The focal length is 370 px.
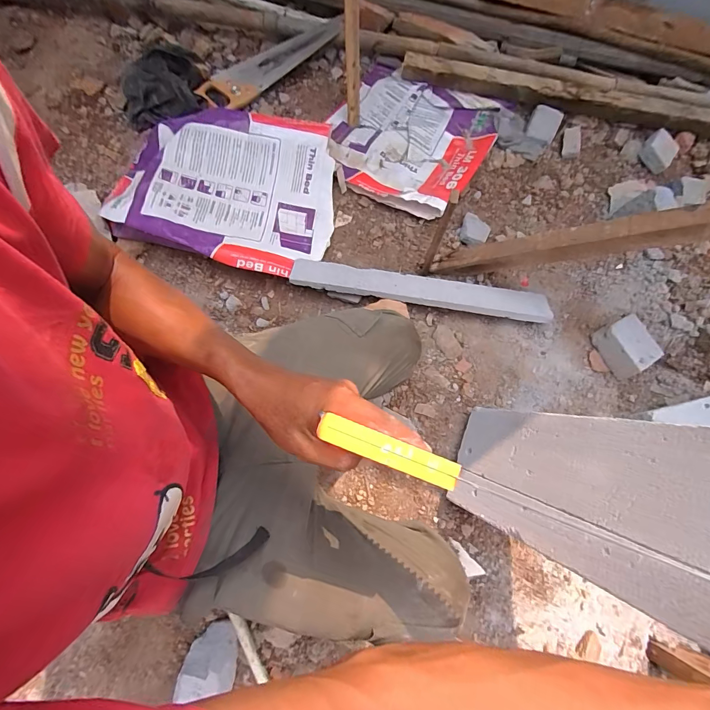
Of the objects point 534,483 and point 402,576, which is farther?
point 534,483

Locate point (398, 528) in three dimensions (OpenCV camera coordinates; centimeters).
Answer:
(6.3, 25.0, 53.3)

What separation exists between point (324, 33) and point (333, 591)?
1.278m

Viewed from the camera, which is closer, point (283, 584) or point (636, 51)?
point (283, 584)

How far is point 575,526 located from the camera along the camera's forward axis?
1.539ft

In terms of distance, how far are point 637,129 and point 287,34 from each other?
0.993m

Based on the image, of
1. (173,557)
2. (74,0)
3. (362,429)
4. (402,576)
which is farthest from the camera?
(74,0)

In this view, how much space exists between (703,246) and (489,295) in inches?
22.81

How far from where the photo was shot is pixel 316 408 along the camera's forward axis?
0.978ft

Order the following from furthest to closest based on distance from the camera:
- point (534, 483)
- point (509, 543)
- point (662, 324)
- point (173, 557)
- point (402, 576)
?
point (662, 324) → point (509, 543) → point (534, 483) → point (402, 576) → point (173, 557)

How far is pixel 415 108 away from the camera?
1.004 m

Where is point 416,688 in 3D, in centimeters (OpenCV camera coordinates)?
(3.7, 20.2, 22.5)

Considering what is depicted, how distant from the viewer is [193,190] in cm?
88.6

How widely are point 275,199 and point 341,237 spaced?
7.21 inches

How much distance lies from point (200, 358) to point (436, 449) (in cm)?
58.3

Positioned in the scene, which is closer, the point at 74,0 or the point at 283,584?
the point at 283,584

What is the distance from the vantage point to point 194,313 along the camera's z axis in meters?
0.387

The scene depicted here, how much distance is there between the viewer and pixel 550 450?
1.832 ft

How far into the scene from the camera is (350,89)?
3.132 feet

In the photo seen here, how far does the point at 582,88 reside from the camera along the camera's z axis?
94.8 cm

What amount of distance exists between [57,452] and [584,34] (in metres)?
1.421

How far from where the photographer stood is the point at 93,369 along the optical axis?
0.270m

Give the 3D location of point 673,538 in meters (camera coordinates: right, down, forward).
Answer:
(0.317, 0.182, 0.369)
